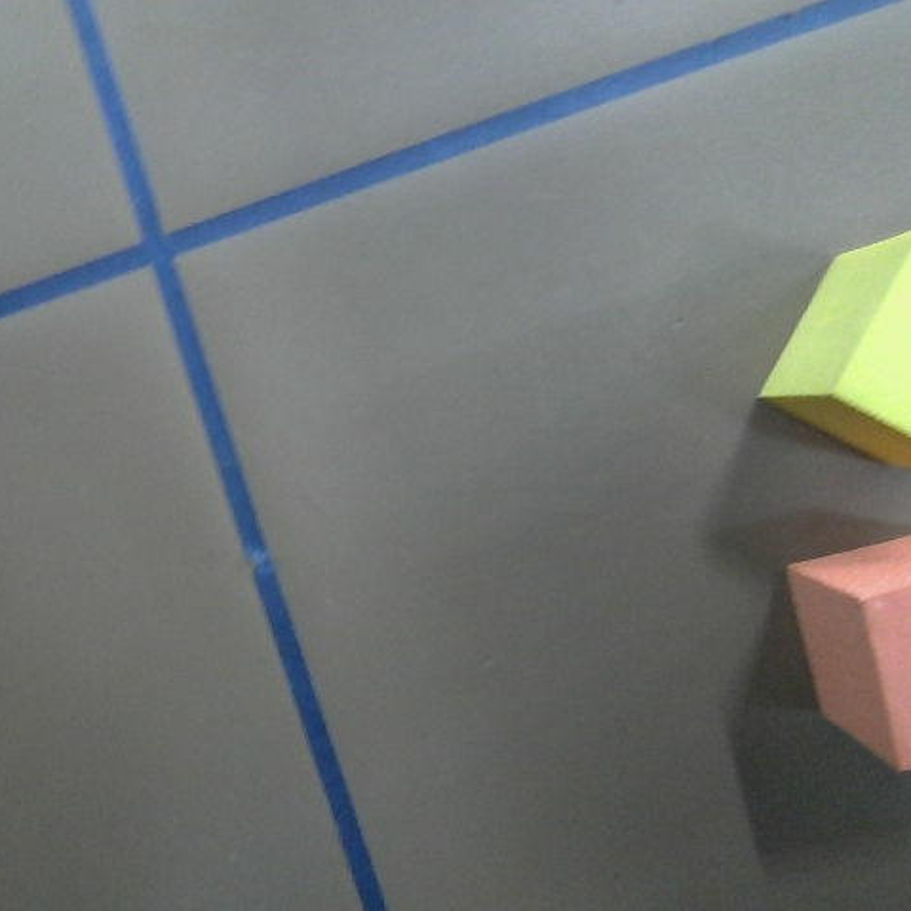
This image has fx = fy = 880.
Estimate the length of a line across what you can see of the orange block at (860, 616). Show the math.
Actual size: about 7.2 cm
Edge pixels: (860, 548), (860, 740)
Size in the image = 740 - 548 = 192 px
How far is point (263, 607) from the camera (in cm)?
36.5
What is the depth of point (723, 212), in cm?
34.7
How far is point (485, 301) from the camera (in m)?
0.354
